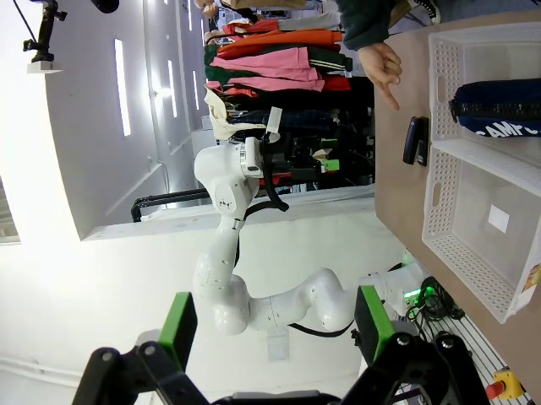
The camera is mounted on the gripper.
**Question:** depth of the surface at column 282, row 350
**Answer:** around 2.254 meters

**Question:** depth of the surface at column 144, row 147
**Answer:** around 3.152 meters

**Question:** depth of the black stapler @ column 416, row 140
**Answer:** around 0.644 meters

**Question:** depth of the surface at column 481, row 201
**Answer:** around 0.485 meters

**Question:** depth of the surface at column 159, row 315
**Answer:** around 2.067 meters

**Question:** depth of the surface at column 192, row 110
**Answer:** around 5.074 meters

